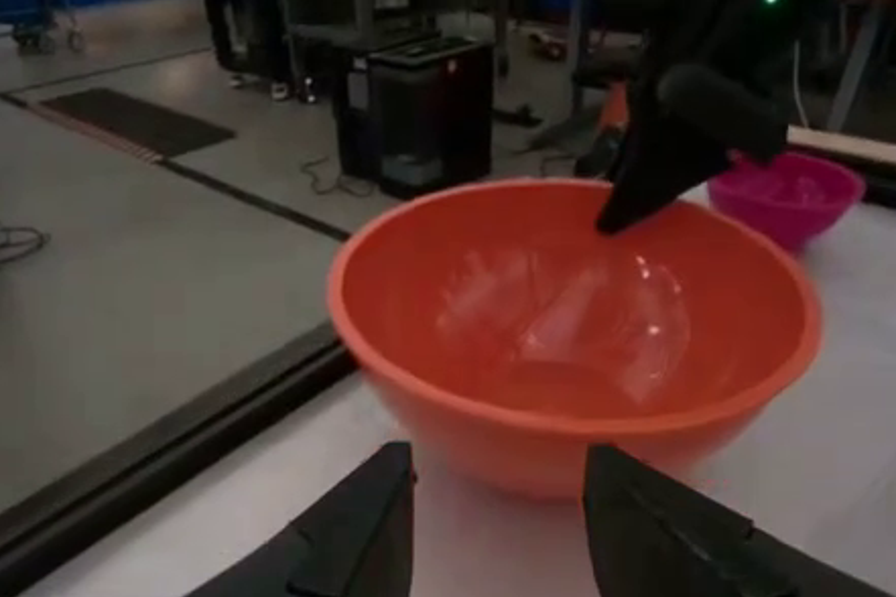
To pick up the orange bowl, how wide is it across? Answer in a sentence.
Edge to edge, the orange bowl spans 19.1 centimetres.
